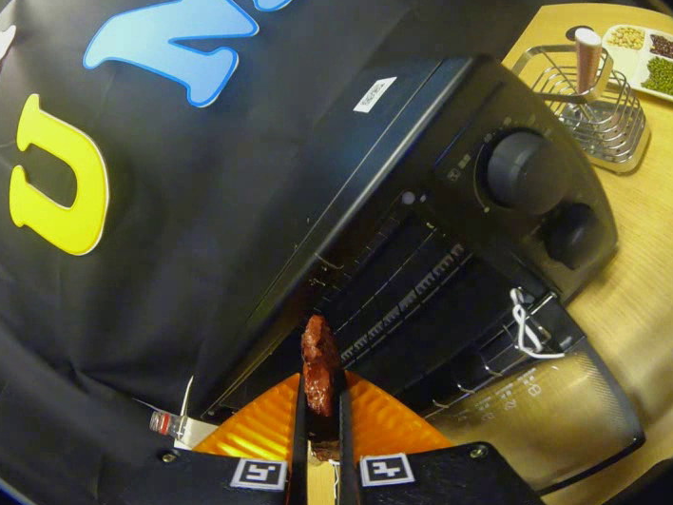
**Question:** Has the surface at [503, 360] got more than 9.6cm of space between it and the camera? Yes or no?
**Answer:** Yes.

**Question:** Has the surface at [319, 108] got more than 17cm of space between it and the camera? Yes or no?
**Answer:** Yes.

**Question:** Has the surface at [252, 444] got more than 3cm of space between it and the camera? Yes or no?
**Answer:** Yes.

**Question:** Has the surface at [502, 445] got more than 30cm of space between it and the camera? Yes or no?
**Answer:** No.

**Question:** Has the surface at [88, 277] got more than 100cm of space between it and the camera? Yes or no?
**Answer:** No.

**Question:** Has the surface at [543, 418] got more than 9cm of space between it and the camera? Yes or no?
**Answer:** Yes.

